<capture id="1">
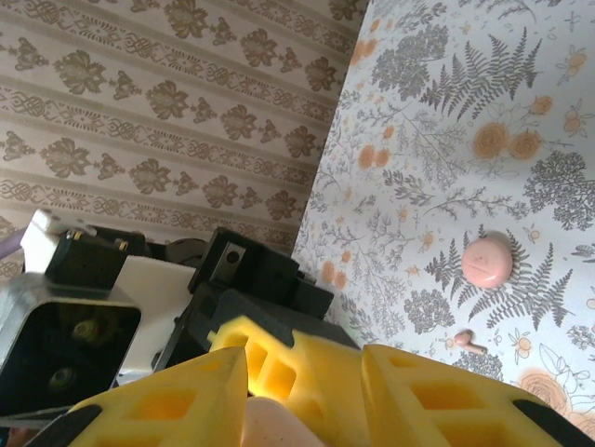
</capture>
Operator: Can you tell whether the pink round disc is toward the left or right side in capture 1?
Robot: Right
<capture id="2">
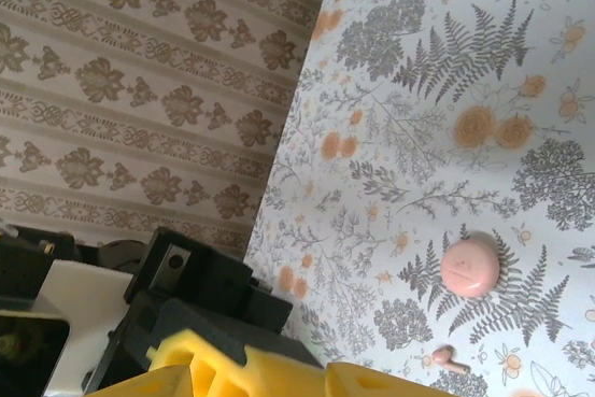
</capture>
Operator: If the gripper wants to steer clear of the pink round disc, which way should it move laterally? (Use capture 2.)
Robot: Left
